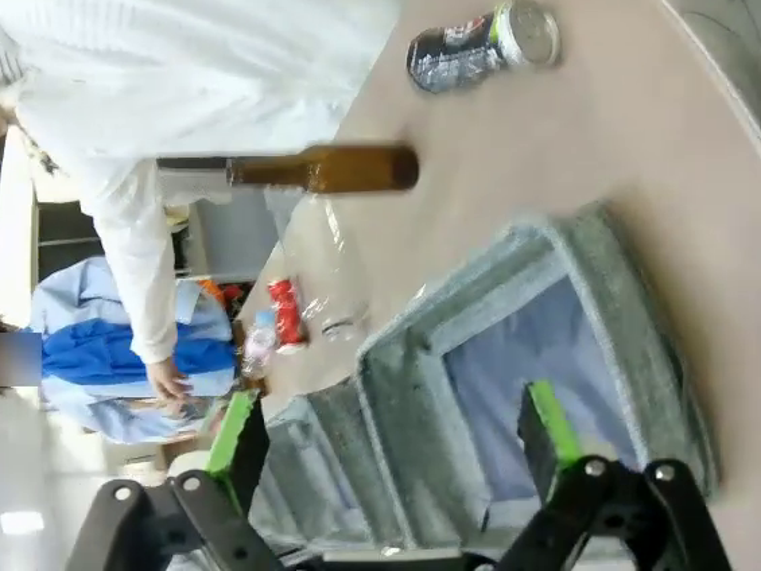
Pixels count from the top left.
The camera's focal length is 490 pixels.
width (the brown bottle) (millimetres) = 44
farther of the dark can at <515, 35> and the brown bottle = brown bottle
